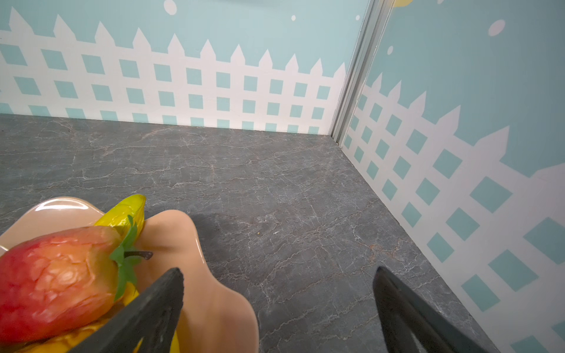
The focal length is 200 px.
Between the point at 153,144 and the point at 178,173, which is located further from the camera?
the point at 153,144

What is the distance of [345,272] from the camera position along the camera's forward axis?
23.4 cm

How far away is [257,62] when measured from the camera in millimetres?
432

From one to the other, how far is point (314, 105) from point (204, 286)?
1.499ft

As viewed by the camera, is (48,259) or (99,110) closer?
(48,259)

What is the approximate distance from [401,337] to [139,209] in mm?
186

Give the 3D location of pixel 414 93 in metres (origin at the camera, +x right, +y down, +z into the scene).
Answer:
(0.237, -0.125, 0.342)

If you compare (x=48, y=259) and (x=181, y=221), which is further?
(x=181, y=221)

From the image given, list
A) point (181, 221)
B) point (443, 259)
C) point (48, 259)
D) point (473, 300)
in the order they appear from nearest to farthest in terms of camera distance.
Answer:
point (48, 259) < point (181, 221) < point (473, 300) < point (443, 259)

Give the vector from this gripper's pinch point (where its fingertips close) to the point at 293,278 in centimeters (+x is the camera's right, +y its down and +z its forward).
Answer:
(1.7, 5.8, 12.0)

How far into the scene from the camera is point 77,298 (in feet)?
0.332

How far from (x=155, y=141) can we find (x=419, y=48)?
1.640 feet

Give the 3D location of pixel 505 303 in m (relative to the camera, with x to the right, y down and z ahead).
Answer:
(0.251, 0.136, 0.218)

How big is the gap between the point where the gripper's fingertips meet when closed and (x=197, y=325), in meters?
0.084

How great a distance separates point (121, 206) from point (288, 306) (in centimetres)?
17.0

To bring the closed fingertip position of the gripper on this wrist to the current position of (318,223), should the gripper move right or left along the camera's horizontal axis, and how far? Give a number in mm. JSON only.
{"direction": "right", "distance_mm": 59}

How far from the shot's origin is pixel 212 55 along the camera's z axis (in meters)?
0.409

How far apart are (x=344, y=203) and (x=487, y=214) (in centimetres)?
17.1

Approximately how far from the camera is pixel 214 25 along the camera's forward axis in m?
0.385

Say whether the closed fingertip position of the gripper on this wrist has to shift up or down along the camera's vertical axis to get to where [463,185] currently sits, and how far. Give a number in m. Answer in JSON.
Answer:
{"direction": "up", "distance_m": 0.033}

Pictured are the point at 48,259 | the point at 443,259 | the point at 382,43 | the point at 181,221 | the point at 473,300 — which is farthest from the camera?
the point at 382,43

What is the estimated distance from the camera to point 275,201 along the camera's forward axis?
12.24 inches

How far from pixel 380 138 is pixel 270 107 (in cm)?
25.8

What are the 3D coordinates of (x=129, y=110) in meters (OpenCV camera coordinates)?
(-0.322, -0.122, 0.428)

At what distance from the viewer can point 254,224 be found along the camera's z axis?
26.5 centimetres

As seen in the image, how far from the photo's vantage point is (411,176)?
0.338m

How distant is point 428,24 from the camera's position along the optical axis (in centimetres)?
32.3
